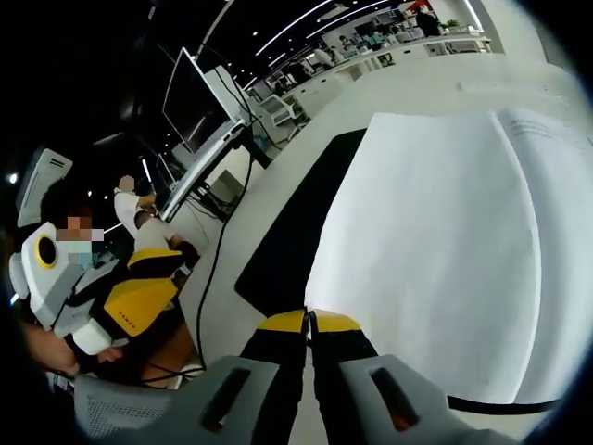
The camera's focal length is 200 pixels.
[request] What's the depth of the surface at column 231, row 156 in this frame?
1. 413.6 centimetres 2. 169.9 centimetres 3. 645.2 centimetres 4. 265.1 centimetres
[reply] 2
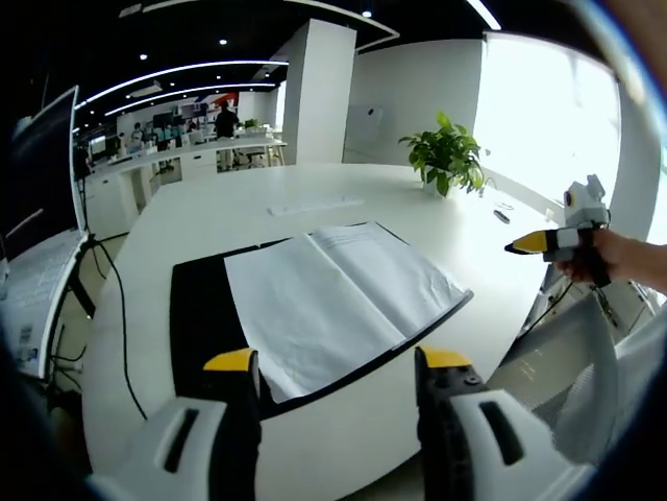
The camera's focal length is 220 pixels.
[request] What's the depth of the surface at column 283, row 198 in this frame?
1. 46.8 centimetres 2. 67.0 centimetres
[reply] 2
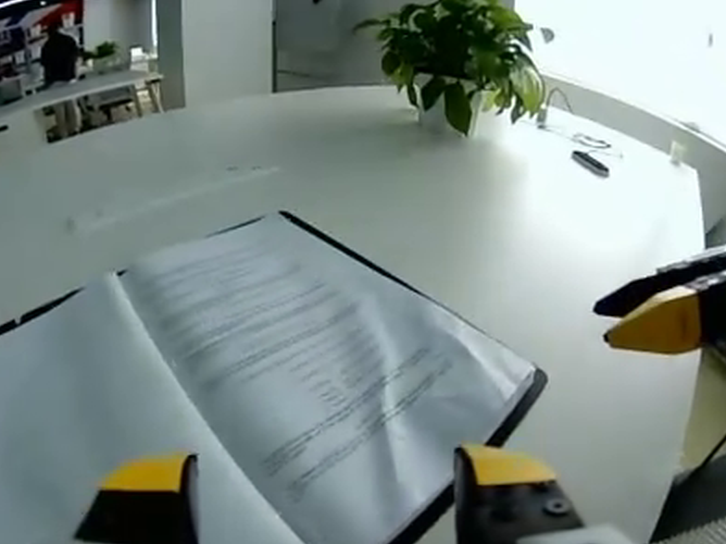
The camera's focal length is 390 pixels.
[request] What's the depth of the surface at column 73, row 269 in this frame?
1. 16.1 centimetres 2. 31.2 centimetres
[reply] 2
